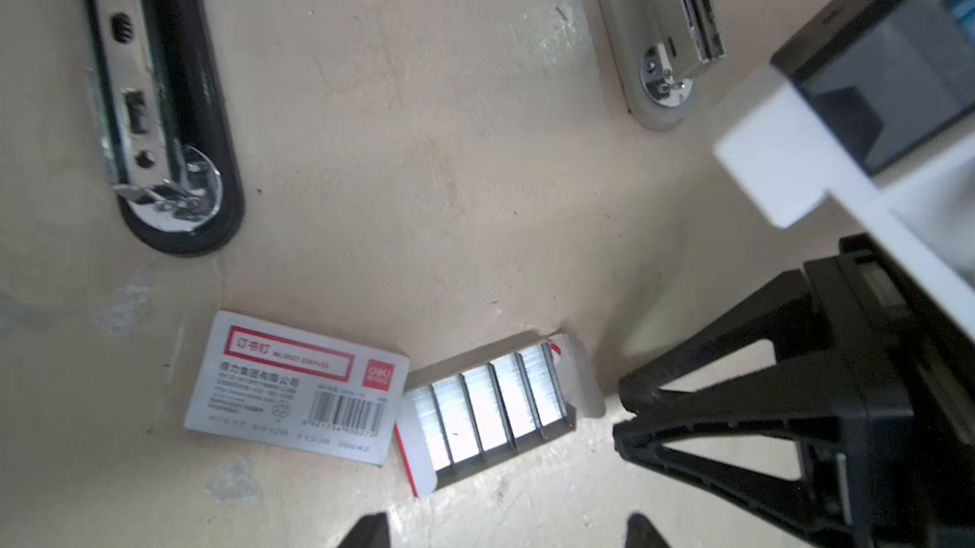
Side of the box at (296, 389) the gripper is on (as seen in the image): right
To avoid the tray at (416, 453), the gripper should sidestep right.
